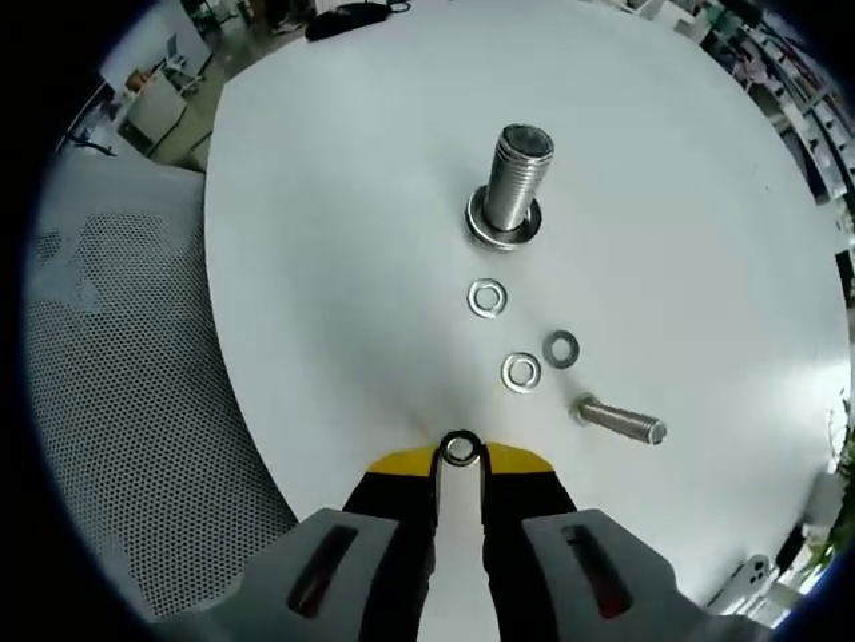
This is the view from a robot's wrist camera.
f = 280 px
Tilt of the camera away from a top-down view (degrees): 10
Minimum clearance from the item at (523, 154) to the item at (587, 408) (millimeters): 86
